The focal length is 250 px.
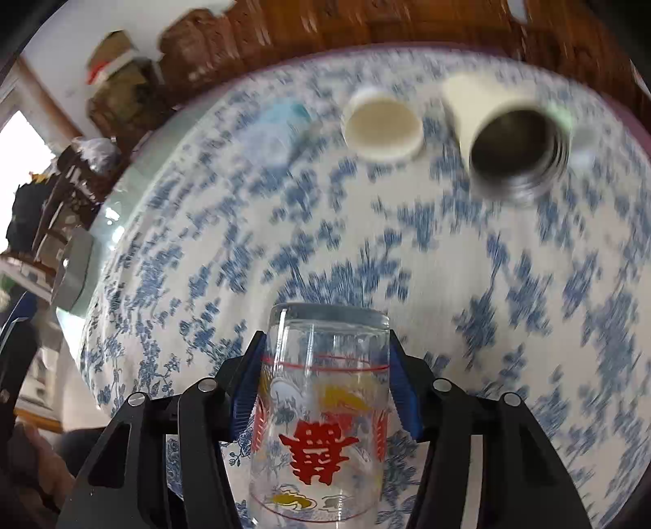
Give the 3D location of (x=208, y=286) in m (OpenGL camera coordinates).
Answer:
(-0.106, -0.011, -0.213)

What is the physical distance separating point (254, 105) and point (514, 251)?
49.4cm

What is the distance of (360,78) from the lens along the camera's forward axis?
13.18 inches

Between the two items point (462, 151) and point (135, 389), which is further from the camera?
point (135, 389)

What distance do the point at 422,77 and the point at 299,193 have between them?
1.024 ft

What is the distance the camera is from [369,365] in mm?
83

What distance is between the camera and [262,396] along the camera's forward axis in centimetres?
8.3

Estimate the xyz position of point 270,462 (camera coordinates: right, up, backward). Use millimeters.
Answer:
(-18, -64, -67)

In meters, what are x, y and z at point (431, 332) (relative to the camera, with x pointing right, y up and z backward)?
(0.066, -0.036, -0.142)

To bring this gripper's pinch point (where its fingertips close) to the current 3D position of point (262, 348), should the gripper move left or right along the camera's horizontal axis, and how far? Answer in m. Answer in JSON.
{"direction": "left", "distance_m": 0.027}

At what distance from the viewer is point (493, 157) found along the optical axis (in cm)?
15.9

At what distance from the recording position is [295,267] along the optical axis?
7.61 inches

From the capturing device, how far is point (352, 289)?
0.171 meters

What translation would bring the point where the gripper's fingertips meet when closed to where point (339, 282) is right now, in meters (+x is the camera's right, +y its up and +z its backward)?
(0.010, 0.031, -0.047)

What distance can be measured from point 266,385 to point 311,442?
0.027 metres

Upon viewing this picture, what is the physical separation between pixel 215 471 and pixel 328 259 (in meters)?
0.160

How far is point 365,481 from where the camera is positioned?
6.4 cm

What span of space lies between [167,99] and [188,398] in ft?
6.893

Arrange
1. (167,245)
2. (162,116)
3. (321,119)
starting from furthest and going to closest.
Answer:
(162,116)
(321,119)
(167,245)

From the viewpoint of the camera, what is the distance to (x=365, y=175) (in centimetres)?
21.6

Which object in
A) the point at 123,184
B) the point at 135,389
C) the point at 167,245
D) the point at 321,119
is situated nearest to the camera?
the point at 135,389

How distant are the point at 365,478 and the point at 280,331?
0.065 meters

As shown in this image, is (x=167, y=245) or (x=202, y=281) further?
(x=167, y=245)

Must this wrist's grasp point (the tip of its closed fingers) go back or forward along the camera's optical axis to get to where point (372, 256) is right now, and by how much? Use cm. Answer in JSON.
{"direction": "forward", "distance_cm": 4.8}

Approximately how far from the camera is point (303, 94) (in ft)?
1.166

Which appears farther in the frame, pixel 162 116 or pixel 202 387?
pixel 162 116

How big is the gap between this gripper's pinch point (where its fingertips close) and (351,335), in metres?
0.045
